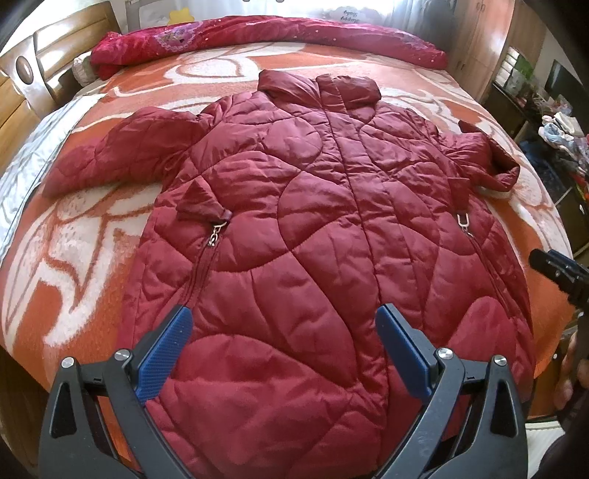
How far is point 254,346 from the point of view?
0.147 meters

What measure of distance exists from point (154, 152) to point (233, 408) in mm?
328

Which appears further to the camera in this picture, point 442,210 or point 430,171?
point 430,171

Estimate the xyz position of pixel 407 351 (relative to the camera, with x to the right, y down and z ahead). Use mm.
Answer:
(51, 45, 74)

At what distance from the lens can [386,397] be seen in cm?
13.3

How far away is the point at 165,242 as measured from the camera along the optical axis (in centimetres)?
20.4

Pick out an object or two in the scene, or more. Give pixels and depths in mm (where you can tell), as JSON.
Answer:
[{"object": "rolled red quilt", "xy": [265, 38]}, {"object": "dark red quilted coat", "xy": [294, 228], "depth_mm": 201}]

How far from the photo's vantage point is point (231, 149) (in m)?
0.251

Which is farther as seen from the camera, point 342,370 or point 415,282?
point 415,282

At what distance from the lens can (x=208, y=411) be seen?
0.407 ft

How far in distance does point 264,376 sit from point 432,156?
34.9 centimetres

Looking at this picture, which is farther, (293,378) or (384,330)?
(293,378)

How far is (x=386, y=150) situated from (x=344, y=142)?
0.191 ft

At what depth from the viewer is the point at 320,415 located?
0.405ft

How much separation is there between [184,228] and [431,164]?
1.036 ft

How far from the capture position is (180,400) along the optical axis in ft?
0.420

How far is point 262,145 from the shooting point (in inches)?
10.12

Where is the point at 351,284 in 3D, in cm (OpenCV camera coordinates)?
(5.3, 3.3, 16.8)
